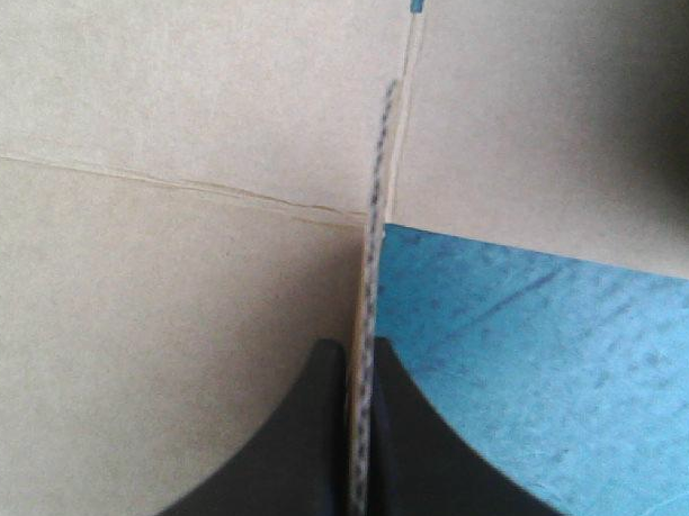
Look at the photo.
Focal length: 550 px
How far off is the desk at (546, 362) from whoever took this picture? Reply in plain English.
The desk at (546, 362) has a depth from the camera of 16.9 cm.
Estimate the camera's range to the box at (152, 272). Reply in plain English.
In this image, the depth of the box at (152, 272) is roughly 17.7 cm.
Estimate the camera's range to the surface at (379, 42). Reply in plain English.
The camera is separated from the surface at (379, 42) by 16.2 cm.
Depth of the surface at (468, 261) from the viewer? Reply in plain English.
The z-distance from the camera to the surface at (468, 261) is 16.8 cm.
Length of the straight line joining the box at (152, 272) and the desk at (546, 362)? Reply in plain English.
Between the box at (152, 272) and the desk at (546, 362), the distance is 12.4 cm.
